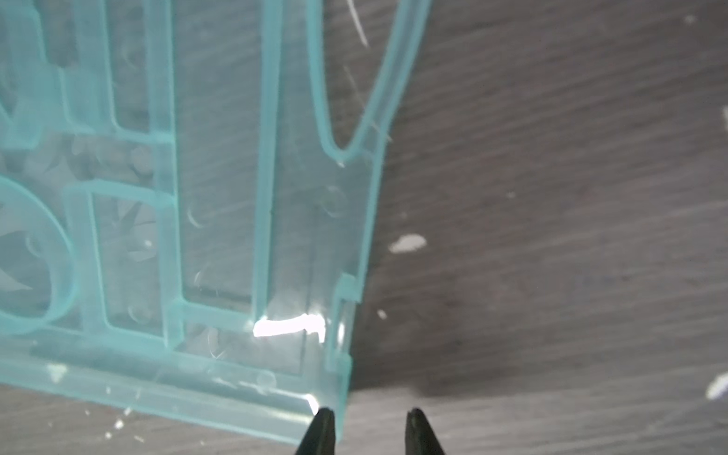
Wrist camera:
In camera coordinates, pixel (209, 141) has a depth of 8.9 centimeters.
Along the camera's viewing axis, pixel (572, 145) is 7.6 centimeters out.
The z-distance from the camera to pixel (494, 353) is 9.3 centimeters.
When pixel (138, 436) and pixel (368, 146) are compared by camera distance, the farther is pixel (138, 436).
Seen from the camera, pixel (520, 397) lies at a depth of 9.6 centimeters.
